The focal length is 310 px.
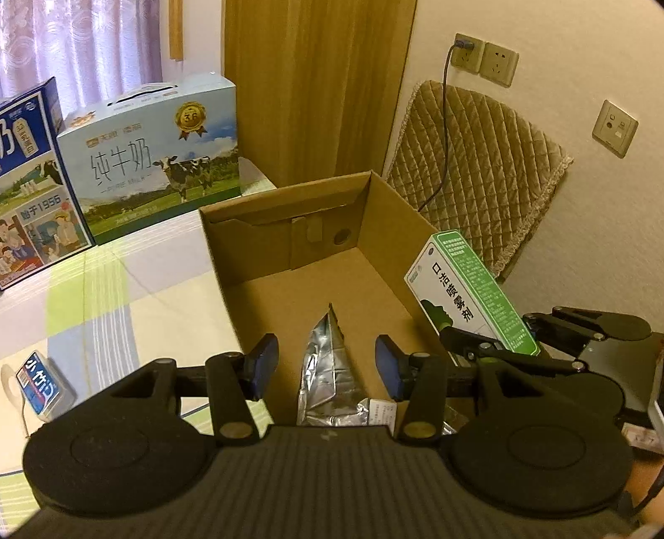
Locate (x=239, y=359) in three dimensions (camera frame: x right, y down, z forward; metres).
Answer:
(-0.031, 0.030, 0.098)

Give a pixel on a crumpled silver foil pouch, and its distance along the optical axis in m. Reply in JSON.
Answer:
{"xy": [328, 369], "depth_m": 0.262}

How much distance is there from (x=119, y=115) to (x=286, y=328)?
0.360 m

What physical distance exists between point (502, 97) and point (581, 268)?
1.403 ft

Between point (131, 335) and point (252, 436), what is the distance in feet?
1.153

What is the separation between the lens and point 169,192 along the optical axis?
0.434 metres

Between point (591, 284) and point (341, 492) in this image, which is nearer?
point (341, 492)

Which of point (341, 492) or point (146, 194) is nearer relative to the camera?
point (341, 492)

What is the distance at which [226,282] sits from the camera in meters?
0.380

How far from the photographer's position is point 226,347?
0.334m

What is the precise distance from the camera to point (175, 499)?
38 millimetres

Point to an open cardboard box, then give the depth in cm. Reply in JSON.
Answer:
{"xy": [385, 231], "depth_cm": 38.7}

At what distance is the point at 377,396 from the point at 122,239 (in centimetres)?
44.5

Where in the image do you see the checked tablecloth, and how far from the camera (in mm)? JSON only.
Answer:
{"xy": [120, 299], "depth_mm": 353}

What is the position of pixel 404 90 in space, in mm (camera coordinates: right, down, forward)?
(204, -499, 755)

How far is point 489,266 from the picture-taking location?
66.0 cm

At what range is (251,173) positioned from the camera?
57.3 centimetres

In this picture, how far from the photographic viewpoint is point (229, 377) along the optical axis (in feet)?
0.273

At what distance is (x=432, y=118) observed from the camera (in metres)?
0.660

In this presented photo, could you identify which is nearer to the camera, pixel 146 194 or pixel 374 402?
pixel 374 402
